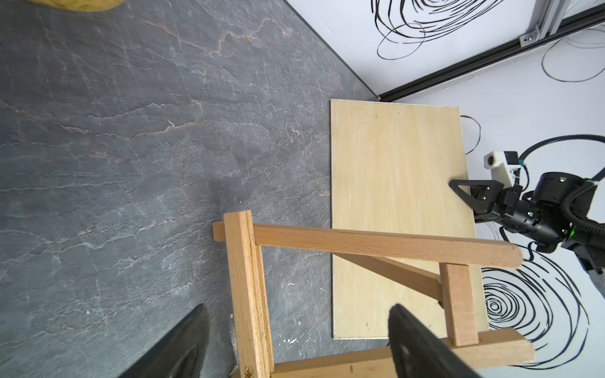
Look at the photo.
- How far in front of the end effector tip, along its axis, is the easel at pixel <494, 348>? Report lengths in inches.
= 1.3
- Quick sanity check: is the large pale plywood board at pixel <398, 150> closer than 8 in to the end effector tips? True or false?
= false
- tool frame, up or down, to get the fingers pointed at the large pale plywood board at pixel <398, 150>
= down
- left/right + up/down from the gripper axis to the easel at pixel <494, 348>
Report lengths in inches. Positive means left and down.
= -5.9, 3.5
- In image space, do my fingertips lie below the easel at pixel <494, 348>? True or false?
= false
